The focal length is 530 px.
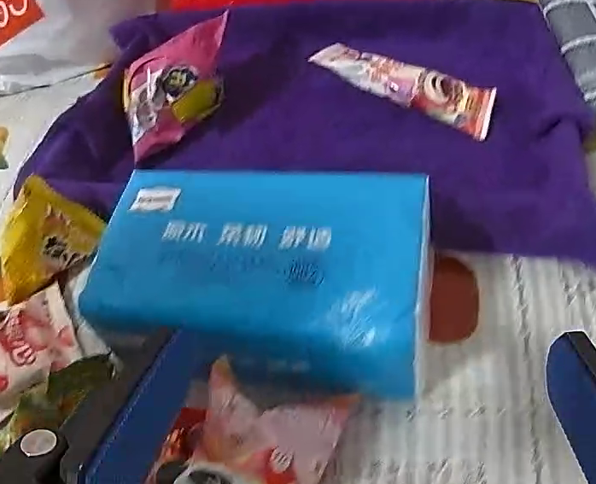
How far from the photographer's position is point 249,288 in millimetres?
213

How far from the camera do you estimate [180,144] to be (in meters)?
0.362

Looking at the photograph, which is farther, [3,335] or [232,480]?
[3,335]

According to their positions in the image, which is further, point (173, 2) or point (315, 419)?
point (173, 2)

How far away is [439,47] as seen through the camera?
368 mm

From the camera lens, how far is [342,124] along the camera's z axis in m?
0.343

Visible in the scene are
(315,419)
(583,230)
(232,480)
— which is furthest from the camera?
(583,230)

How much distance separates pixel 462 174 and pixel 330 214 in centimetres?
11.2

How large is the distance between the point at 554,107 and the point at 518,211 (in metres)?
0.084

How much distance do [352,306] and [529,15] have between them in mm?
277

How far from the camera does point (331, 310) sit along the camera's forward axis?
7.87 inches

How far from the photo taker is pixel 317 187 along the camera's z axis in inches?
9.35

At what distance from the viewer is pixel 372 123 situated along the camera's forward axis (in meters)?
0.337

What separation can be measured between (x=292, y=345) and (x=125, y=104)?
0.803 ft

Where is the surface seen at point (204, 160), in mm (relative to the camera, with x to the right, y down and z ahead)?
(-64, -54, 348)

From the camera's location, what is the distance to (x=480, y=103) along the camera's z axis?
32.0 cm

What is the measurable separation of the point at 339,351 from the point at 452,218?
0.325 feet

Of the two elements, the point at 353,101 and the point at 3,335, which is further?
the point at 353,101

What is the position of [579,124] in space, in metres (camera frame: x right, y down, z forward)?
(0.159, -0.066, 0.263)

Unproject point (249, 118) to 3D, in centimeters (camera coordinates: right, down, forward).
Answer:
(-3.5, -8.7, 36.5)

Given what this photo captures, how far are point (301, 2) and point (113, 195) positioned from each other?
8.66 inches

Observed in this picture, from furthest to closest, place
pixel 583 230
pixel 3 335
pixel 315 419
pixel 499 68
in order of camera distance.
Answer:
pixel 499 68, pixel 3 335, pixel 583 230, pixel 315 419

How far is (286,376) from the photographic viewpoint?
23.0cm
